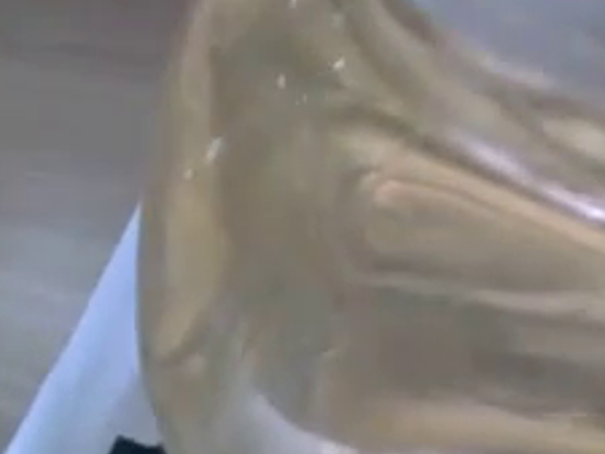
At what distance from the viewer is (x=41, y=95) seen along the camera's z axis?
60.6 centimetres

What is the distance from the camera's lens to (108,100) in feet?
1.910

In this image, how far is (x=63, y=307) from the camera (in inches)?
20.42

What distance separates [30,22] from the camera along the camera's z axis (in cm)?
64.5

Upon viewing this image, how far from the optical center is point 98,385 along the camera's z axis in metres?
0.386
